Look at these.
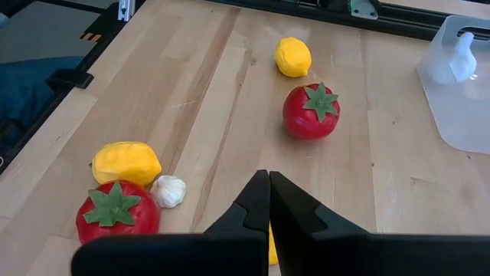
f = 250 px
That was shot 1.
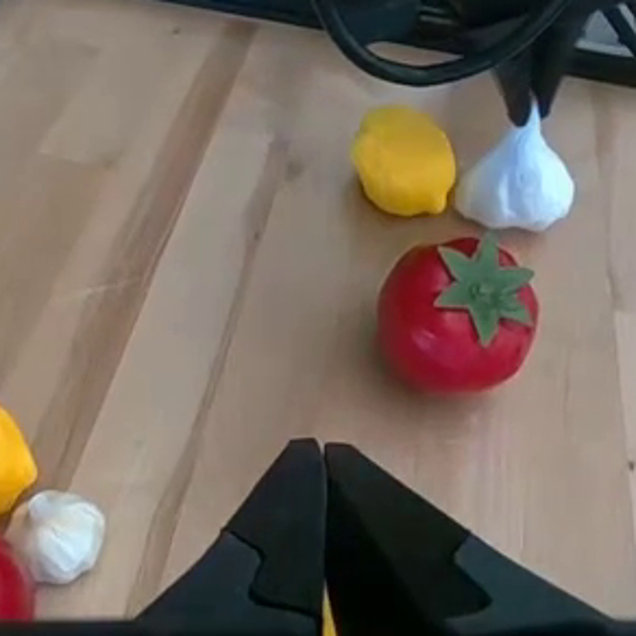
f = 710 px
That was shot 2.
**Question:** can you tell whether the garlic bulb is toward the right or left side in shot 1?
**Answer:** left

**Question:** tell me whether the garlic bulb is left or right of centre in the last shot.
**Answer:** right

